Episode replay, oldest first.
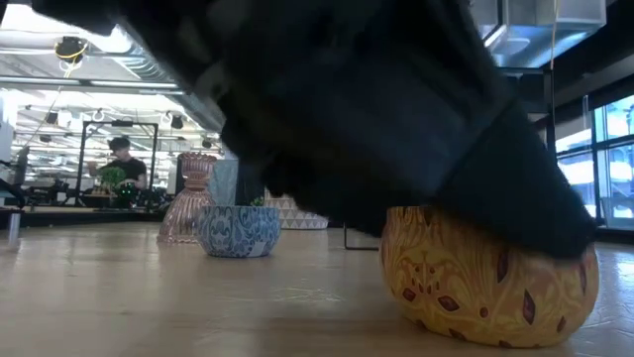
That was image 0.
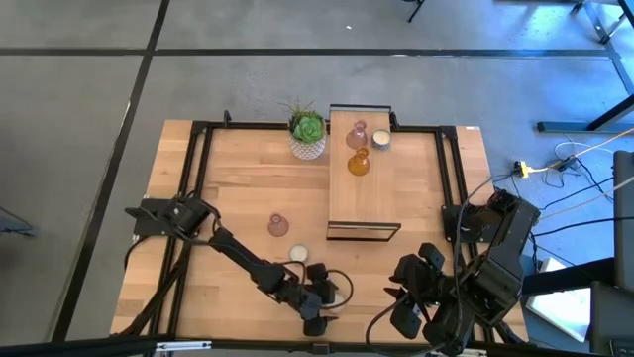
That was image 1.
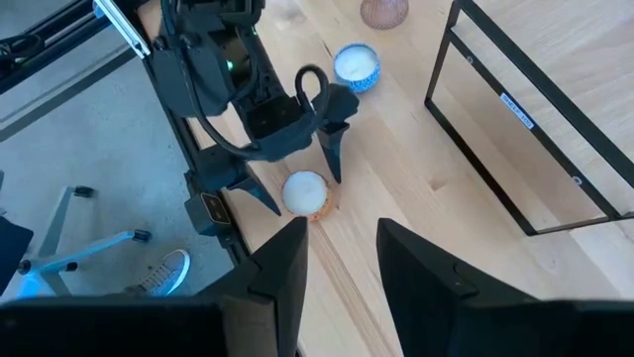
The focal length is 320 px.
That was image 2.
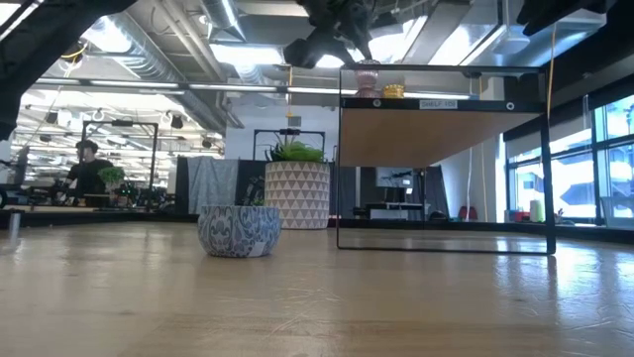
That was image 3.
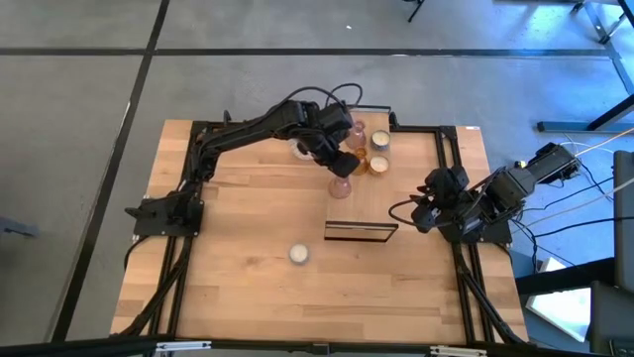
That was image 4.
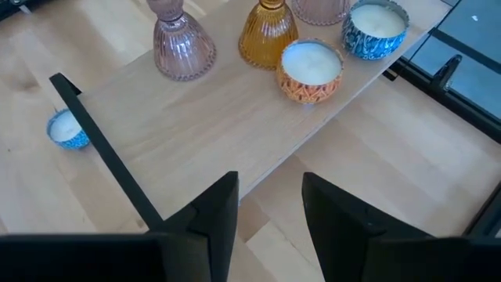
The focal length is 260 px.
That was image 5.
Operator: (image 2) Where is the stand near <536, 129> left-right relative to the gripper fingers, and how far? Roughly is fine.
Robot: Close to 0.16 meters to the right.
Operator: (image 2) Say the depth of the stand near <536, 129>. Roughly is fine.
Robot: Approximately 0.25 meters.
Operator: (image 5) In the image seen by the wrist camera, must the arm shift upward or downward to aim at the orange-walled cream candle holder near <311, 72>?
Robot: It's up.
